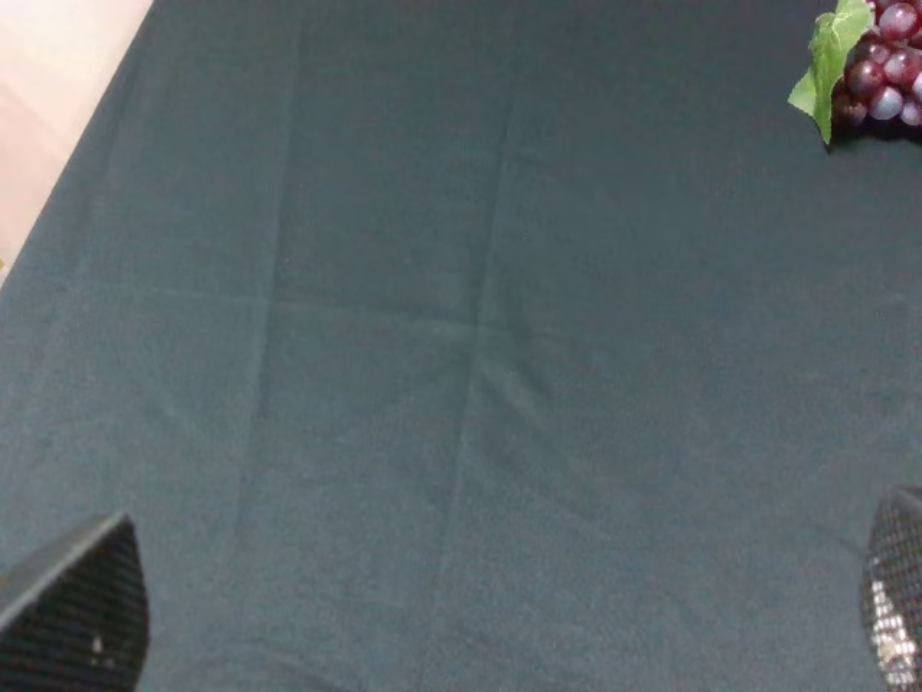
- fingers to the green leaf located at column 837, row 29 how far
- 440mm
